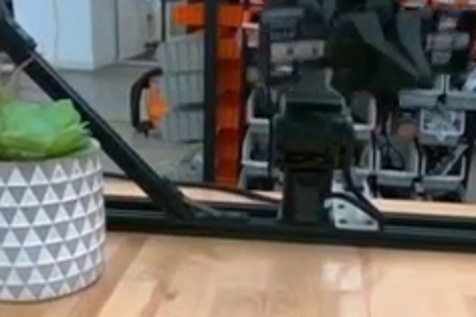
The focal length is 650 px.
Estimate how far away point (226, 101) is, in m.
2.71
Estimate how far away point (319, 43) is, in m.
0.51
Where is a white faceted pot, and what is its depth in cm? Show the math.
Position in the image: (29, 202)
Opposite edges: (24, 163), (33, 300)
Span in pixels = sqrt((33 - 24)**2 + (300 - 163)**2) = 137 px
Physical span ~ 12.4 cm
Distance = focal length * physical span / span in pixels = 650 * 12.4 / 137 = 58.8 cm
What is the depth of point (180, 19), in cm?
273.5
